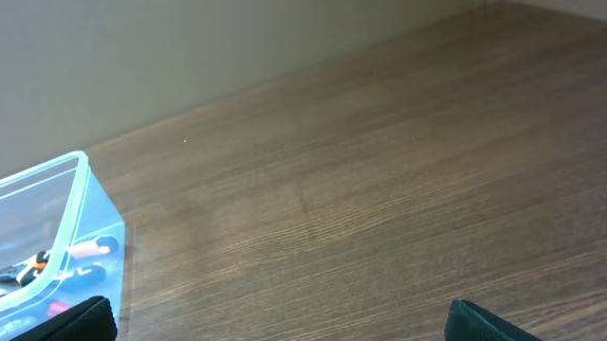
the container @ (36,226) L-R distance from jaws: left: 11 inches
